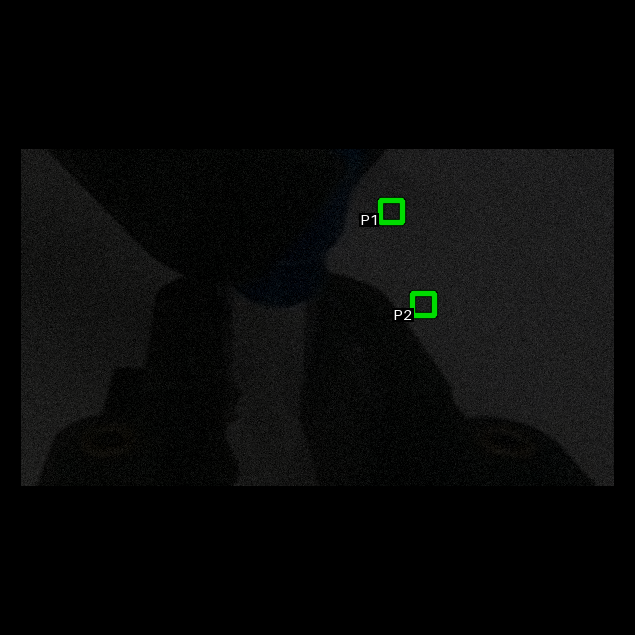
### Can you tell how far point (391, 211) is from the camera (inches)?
about 12.7 inches

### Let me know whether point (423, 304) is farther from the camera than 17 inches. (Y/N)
N

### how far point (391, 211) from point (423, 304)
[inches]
about 2.2 inches

